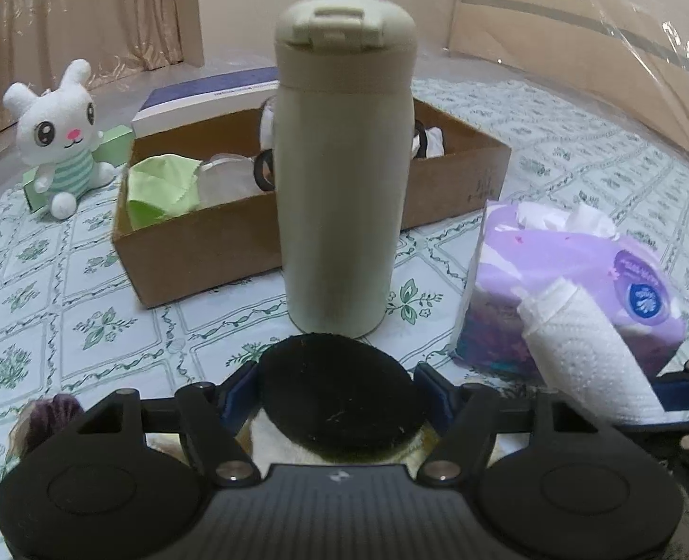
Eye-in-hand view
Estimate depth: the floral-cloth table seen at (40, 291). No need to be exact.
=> 232 millimetres.
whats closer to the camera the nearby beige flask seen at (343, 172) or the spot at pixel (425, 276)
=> The nearby beige flask seen at (343, 172).
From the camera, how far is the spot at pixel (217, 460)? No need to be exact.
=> 60 millimetres.
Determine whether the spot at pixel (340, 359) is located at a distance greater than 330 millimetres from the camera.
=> No.
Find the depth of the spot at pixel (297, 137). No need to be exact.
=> 138 millimetres.
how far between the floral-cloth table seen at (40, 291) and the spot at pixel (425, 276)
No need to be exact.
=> 337 millimetres.
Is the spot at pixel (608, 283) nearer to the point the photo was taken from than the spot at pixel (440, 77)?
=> Yes.
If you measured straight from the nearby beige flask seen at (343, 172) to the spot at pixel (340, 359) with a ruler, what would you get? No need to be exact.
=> 78 millimetres.
